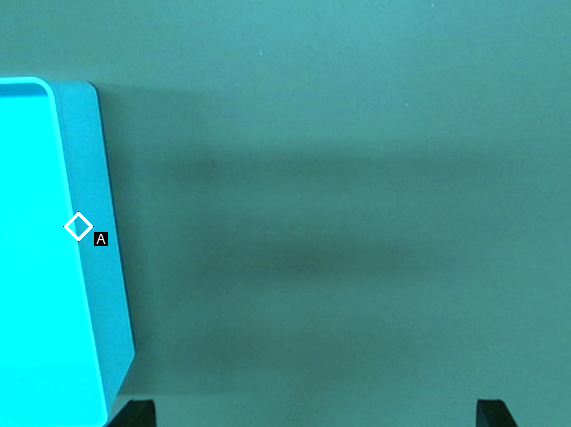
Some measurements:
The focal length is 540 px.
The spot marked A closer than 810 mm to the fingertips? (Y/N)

Y

